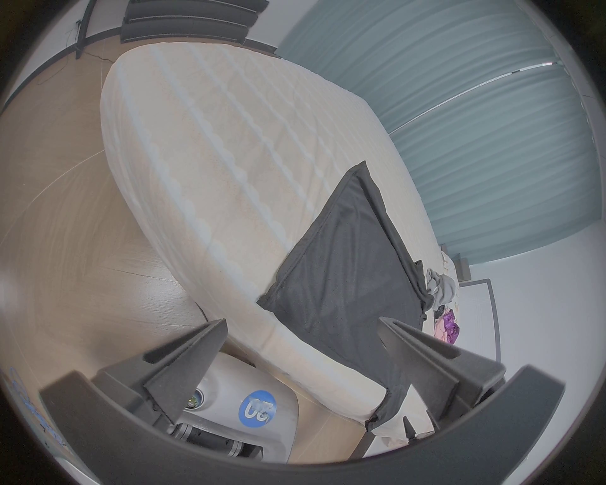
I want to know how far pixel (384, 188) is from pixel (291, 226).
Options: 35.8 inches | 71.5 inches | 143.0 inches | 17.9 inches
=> 17.9 inches
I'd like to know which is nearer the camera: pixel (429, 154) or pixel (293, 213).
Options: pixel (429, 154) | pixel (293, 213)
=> pixel (293, 213)
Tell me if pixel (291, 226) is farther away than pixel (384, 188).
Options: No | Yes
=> No
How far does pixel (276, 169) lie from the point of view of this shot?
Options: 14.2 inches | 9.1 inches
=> 9.1 inches
